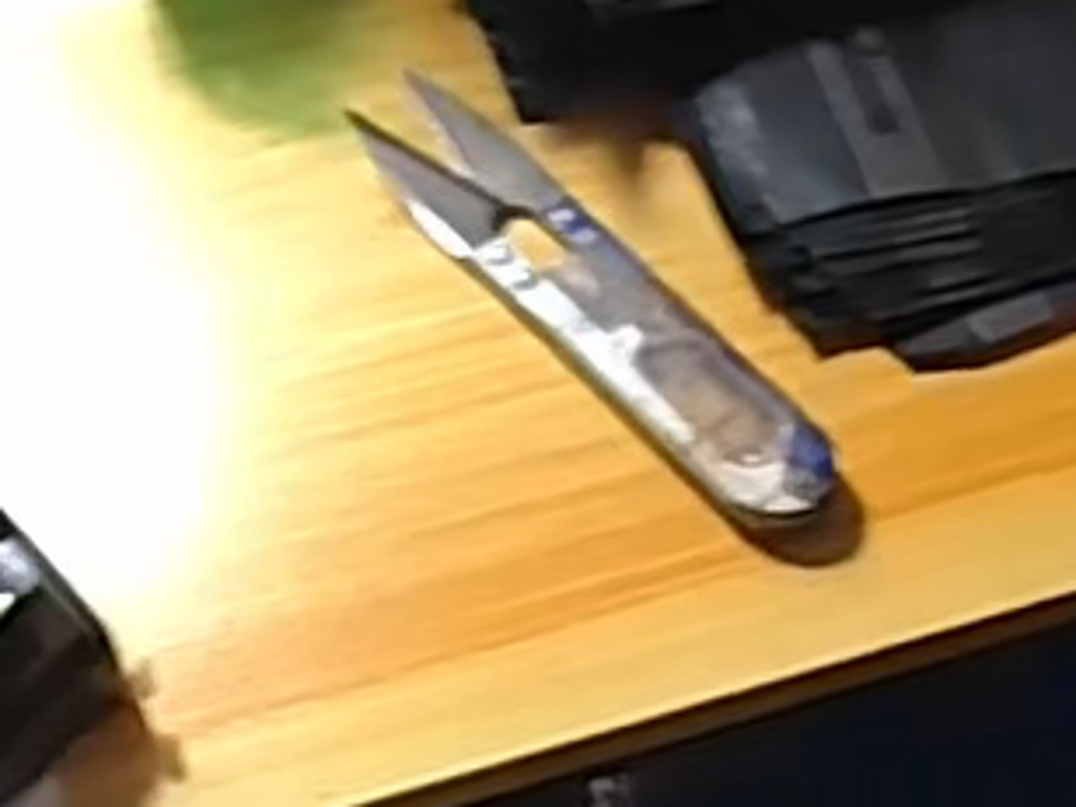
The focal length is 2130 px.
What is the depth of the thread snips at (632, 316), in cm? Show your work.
Endpoints: (349, 114), (810, 550)
True size ≈ 11.8 cm
Size in pixels = sqrt((810 - 349)^2 + (550 - 114)^2) = 635 px
Depth = focal length * true size / size in pixels = 2130 * 11.8 / 635 = 39.6 cm
